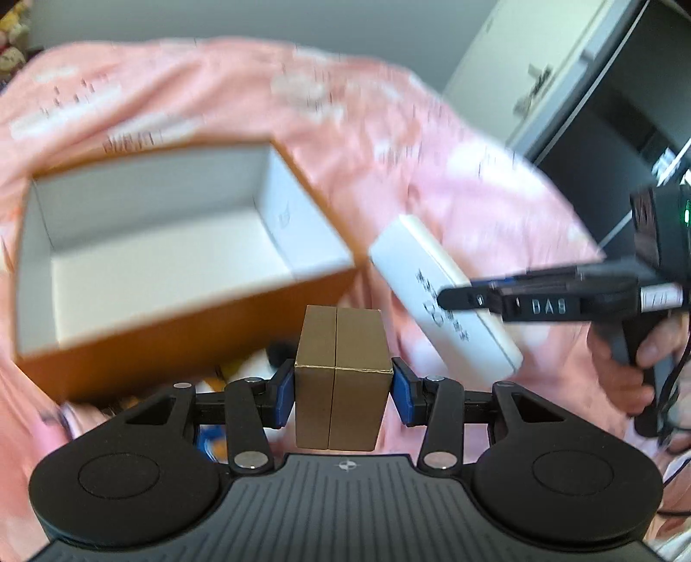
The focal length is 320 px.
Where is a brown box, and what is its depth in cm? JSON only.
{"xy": [344, 373], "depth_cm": 12.4}
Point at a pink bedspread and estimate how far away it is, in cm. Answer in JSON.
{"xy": [375, 139], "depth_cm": 67.6}
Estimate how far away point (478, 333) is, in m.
0.22
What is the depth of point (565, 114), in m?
1.50
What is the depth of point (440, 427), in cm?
7.4
